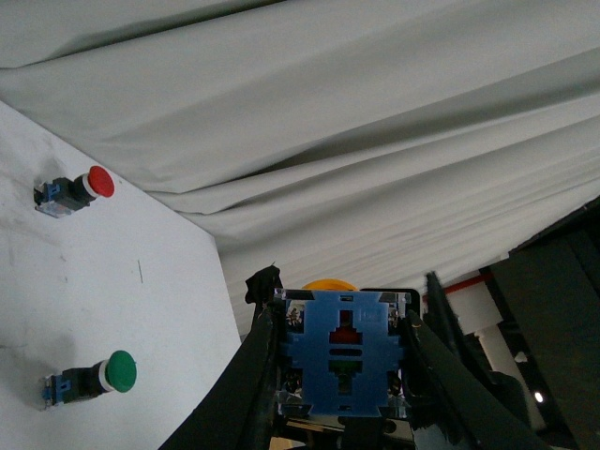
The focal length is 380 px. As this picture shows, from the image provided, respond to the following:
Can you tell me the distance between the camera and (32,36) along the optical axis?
0.336 meters

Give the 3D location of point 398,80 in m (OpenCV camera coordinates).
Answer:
(0.140, -0.214, 0.530)

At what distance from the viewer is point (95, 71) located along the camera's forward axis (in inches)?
15.21

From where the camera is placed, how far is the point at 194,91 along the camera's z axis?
44.9 cm

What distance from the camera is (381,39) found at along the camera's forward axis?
0.457m

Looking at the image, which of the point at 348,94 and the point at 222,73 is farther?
the point at 348,94

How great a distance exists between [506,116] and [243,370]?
2.455ft

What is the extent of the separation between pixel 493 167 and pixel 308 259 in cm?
51.3

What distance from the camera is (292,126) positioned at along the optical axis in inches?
22.51

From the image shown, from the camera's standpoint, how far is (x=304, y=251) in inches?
38.35

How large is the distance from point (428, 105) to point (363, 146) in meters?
0.132

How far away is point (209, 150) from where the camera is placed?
584 mm

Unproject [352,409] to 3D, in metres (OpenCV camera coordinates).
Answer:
(0.012, 0.042, 0.087)

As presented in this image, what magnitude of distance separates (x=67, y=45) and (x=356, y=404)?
1.376ft

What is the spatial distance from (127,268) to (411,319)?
0.531m

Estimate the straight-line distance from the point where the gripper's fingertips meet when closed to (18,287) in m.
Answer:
0.379

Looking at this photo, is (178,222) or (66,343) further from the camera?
(178,222)

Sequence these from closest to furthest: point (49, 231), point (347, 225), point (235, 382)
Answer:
1. point (235, 382)
2. point (49, 231)
3. point (347, 225)

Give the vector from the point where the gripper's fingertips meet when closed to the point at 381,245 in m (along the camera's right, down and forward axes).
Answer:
(0.236, 0.024, 1.037)

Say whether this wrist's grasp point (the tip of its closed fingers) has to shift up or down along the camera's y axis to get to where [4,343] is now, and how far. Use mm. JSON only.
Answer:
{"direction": "down", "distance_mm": 77}

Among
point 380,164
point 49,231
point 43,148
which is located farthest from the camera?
point 380,164

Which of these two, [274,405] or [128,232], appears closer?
[274,405]

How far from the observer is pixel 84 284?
44.5 cm

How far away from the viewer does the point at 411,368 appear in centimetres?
8.5

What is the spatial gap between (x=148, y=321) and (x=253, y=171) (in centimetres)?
31.2

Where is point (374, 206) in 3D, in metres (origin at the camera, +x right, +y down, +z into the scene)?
(0.184, -0.059, 0.931)

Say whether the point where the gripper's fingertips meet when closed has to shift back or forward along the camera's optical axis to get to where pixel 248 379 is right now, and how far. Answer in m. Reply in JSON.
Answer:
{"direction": "back", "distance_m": 0.030}
